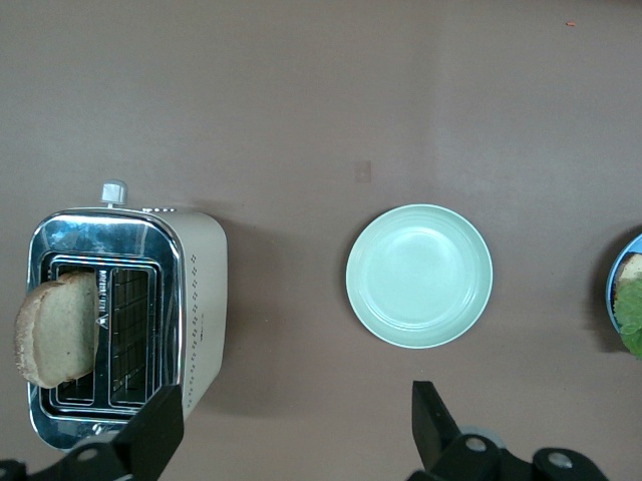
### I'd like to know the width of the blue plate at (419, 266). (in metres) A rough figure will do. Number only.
0.20

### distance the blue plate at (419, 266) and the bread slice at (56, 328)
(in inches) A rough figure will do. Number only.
17

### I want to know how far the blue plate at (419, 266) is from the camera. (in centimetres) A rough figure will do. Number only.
54

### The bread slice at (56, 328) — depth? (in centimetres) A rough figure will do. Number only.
35

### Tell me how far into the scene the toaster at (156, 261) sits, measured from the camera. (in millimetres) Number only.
367

